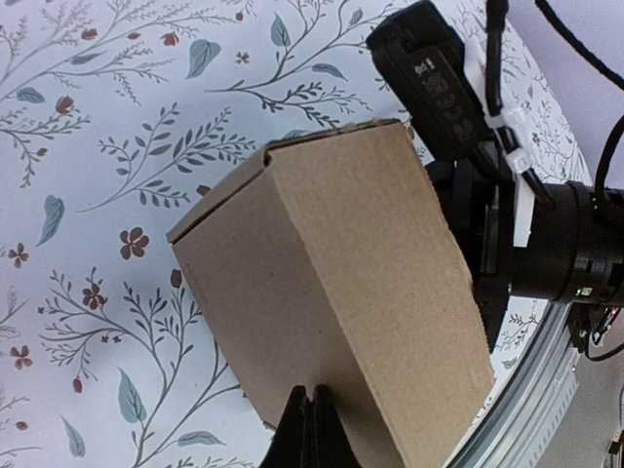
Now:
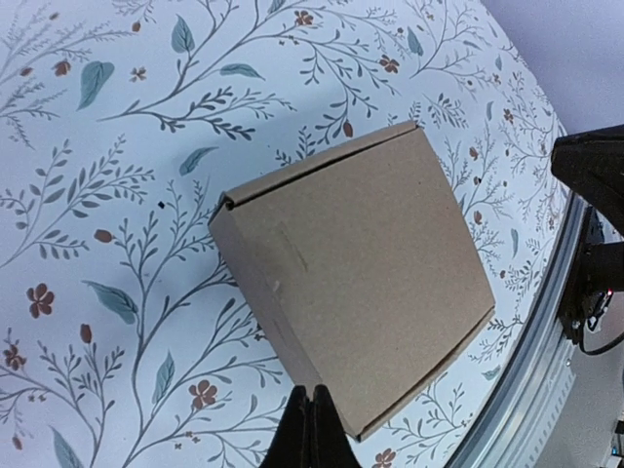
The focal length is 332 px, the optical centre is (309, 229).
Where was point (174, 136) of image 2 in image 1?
[273, 115]
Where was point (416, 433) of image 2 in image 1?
hidden
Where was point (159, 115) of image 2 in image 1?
[261, 96]
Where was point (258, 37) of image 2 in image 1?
[342, 44]
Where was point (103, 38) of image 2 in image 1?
[209, 20]
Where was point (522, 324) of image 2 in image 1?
[536, 323]
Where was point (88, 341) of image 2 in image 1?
[177, 286]
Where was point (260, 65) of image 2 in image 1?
[344, 68]
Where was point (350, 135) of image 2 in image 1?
[412, 137]
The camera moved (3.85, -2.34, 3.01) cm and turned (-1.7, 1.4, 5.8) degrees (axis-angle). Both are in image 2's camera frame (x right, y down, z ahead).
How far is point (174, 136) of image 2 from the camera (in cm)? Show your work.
Same point in image 1: (273, 115)
Lens distortion: too large to triangulate
Depth by eye ≈ 16.4 cm
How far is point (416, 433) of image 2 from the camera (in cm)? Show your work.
Same point in image 1: hidden, so can't triangulate
Depth by eye ≈ 19.8 cm
